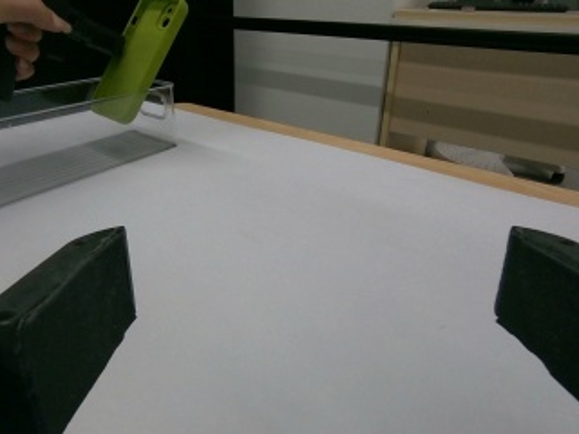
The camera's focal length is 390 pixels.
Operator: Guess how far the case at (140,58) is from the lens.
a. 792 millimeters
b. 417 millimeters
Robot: b
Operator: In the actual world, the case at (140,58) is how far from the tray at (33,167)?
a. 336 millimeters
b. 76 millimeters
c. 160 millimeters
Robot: c
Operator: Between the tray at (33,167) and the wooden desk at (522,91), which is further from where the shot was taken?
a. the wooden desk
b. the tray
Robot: a
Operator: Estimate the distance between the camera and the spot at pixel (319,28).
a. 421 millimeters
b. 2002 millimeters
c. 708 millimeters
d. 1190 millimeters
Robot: d
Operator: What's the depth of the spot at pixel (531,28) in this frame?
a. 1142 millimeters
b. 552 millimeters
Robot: a
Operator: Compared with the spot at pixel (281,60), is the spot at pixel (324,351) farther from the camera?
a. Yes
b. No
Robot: b
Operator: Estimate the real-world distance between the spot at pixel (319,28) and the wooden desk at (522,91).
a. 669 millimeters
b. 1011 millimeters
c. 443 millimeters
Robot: a
